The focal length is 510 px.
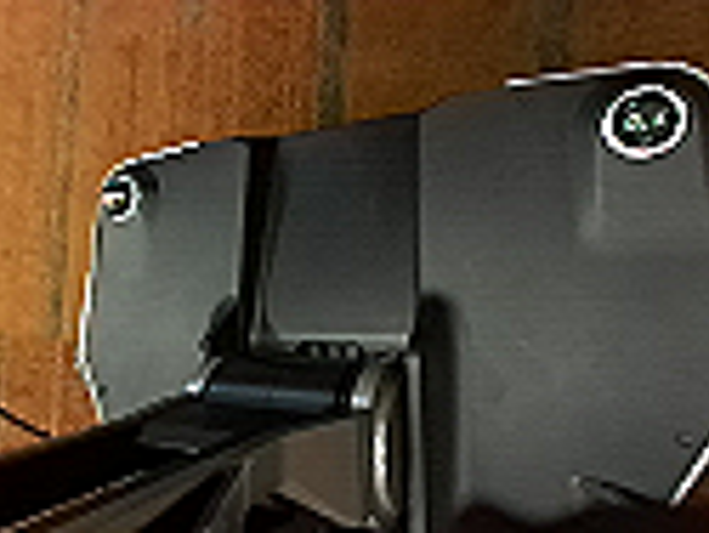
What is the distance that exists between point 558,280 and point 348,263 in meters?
0.188

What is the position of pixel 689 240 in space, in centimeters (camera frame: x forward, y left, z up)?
(37.2, -23.6, 1.8)

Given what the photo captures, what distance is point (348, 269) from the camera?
49.4cm

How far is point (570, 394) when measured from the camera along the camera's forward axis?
38.8cm

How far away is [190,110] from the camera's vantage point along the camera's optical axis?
0.906 metres

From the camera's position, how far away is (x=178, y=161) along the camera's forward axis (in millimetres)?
570

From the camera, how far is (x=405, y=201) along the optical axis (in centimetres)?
48.6

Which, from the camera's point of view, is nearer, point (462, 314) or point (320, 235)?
point (462, 314)

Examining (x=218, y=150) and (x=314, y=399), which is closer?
(x=314, y=399)

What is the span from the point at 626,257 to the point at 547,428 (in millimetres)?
139

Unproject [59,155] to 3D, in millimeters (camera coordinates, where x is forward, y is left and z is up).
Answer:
(1047, 616, 232)

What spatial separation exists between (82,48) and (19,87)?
8.24 inches

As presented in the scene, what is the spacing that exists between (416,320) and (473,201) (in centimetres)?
10.9

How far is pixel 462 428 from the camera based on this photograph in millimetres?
400

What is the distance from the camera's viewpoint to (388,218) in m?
0.490

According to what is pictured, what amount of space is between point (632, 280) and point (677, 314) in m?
0.036

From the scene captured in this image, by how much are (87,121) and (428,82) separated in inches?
27.51

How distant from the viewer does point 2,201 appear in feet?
3.673

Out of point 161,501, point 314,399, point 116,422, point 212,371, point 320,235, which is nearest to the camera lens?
point 161,501

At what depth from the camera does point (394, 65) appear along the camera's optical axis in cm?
76.4

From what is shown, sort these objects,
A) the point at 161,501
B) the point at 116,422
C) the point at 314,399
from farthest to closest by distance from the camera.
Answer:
the point at 314,399, the point at 116,422, the point at 161,501

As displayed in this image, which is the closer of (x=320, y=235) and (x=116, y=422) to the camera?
(x=116, y=422)

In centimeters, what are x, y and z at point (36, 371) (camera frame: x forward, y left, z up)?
(104.7, 66.5, -22.0)
